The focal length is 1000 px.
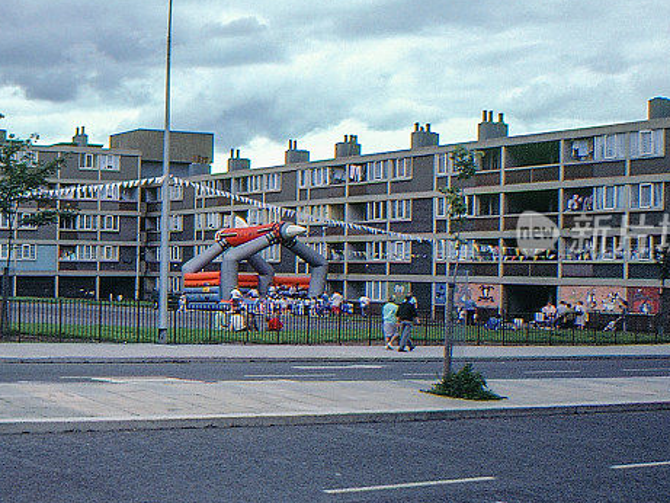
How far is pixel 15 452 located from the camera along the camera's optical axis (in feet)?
32.8

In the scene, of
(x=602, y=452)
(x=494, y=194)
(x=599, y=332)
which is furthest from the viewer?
(x=494, y=194)

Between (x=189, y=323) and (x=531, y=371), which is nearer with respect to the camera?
(x=531, y=371)

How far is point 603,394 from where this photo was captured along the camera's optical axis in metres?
18.4

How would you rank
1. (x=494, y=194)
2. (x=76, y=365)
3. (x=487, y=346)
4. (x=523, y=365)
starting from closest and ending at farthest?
(x=76, y=365)
(x=523, y=365)
(x=487, y=346)
(x=494, y=194)

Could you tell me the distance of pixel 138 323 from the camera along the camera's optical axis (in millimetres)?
29491

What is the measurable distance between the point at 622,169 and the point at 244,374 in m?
37.2

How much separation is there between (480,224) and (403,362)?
117ft

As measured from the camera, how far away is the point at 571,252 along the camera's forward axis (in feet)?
183

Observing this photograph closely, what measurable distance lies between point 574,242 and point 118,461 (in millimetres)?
48541

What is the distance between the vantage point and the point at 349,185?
70.0m

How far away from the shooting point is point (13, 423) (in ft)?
37.1

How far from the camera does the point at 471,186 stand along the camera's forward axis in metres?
61.5

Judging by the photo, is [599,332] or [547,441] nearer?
[547,441]

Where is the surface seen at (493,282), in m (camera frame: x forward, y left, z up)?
(60.02, -9.33, -1.84)

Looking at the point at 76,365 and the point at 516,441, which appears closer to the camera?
the point at 516,441

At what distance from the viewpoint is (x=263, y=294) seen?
171ft

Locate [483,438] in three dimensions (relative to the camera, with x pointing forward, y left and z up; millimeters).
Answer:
(12928, -1875, -2374)

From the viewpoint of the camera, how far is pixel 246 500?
8438 mm

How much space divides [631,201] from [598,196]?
7.46 feet

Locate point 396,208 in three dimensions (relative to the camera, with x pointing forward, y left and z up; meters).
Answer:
(67.04, -4.04, 2.87)

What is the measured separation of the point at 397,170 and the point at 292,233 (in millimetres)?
17869

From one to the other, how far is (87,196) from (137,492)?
35.7m
